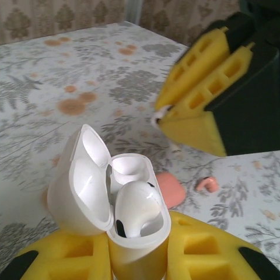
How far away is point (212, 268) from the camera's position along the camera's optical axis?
5.7 cm

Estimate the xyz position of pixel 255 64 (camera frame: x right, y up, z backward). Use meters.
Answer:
(0.052, 0.034, -0.103)

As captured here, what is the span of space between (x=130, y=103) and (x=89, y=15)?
0.44m

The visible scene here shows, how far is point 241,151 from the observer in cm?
12.9

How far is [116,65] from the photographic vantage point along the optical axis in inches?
20.46

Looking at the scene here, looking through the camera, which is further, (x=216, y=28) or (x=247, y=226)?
(x=247, y=226)

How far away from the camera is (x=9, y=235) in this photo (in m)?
0.21

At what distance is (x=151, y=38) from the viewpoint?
2.287ft

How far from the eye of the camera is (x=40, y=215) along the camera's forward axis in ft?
0.77

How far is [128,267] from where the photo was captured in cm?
6.8

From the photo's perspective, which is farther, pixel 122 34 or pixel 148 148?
pixel 122 34

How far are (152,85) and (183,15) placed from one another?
0.40 metres

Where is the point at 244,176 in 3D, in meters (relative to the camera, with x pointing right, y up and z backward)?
(0.151, -0.054, -0.333)

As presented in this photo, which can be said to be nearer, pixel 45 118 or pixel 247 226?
pixel 247 226

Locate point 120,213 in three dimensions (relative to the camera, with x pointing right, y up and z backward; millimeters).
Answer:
(-6, -23, -71)

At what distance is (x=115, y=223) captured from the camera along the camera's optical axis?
7.1cm

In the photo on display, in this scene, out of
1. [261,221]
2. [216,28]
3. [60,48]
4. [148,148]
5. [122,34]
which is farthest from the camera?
[122,34]

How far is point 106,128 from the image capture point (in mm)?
355

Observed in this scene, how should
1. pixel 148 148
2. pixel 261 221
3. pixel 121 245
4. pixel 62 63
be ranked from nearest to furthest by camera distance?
1. pixel 121 245
2. pixel 261 221
3. pixel 148 148
4. pixel 62 63

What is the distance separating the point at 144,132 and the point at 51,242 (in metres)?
0.30

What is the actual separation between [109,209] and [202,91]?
8.2cm

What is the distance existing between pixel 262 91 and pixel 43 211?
229mm
